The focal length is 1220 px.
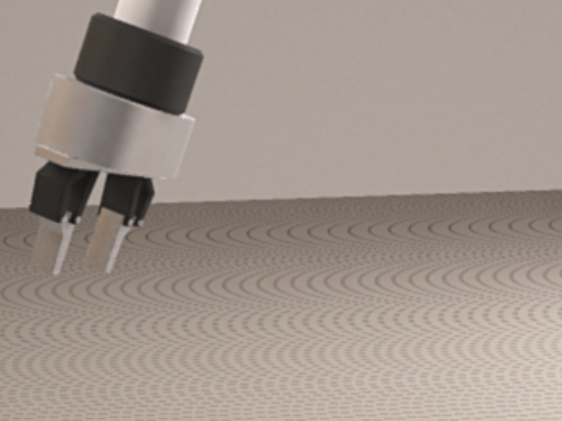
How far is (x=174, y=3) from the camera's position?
72.3 centimetres

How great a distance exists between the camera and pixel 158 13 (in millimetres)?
721

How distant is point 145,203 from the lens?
0.793 meters

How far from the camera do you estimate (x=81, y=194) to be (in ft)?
2.358

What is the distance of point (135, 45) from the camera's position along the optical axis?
2.331ft

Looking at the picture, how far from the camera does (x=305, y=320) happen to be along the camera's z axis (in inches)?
84.36

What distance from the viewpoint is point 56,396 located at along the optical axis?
1629mm

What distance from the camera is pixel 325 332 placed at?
2.014 meters
